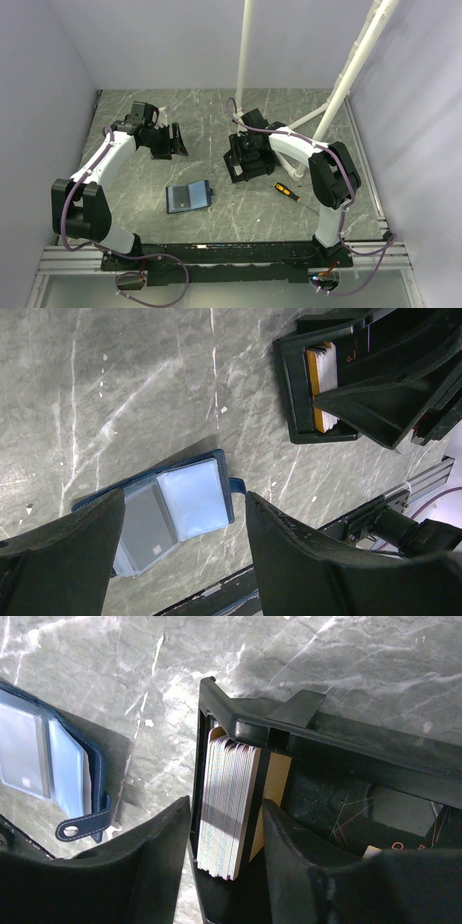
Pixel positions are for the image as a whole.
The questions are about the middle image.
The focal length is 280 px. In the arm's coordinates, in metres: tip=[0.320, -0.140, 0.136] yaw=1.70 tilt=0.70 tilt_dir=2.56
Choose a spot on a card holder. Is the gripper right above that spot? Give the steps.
Card holder: at (174, 507)
Going straight down, the gripper lands at: (122, 436)
Error right in the picture: about 0.046 m
Error up in the picture: about -0.081 m
Picture right, in the arm's axes = (cos(yaw), sin(yaw)) = (cos(1.70), sin(1.70)) = (-0.129, 0.992)
Picture up, in the arm's axes = (-sin(yaw), cos(yaw)) = (-0.992, -0.129)
Move = error right * picture right + error up * picture up = 0.046 * (-0.129, 0.992) + (-0.081) * (-0.992, -0.129) = (0.074, 0.056) m
Goal = tip + move = (0.320, -0.140) + (0.074, 0.056) = (0.394, -0.084) m
Distance to move = sqrt(0.074^2 + 0.056^2) = 0.093 m
Lined up (within 0.02 m)? 0.093 >= 0.02, so no
